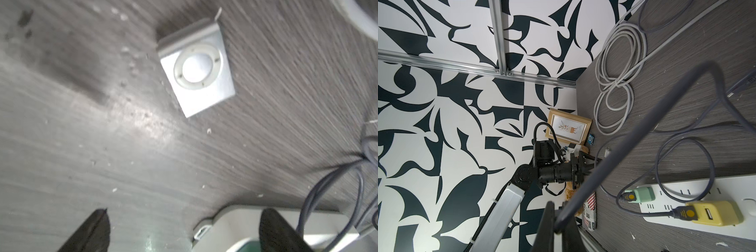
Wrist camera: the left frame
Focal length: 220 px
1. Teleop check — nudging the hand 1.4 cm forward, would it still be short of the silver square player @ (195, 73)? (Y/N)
Y
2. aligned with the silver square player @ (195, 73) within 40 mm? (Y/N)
N
